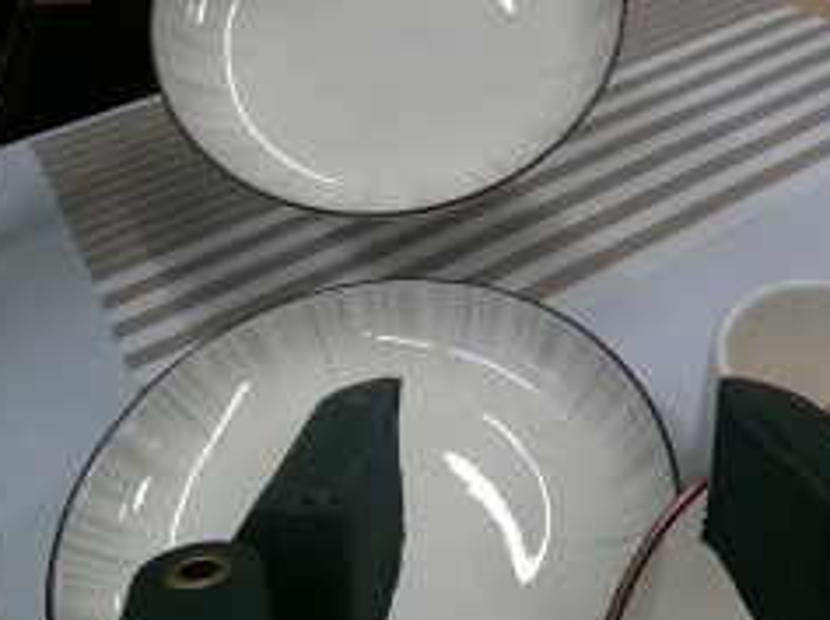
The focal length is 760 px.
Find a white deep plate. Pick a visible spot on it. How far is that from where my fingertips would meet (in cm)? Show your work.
Where the fingertips would meet: at (554, 437), depth ≈ 11.2 cm
White deep plate: at (376, 92), depth ≈ 30.6 cm
Ahead = object depth - fingertip depth = 30.6 - 11.2 = 19.4 cm
Right of the fingertips ≈ -5.6 cm
Down from the fingertips ≈ -12.7 cm
Straight-line distance = sqrt(ahead^2 + right^2 + down^2) = sqrt(19.4^2 + (-5.6)^2 + (-12.7)^2) = 23.9 cm
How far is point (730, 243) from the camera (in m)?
0.340
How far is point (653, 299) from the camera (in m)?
0.320
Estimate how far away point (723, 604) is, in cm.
14.8
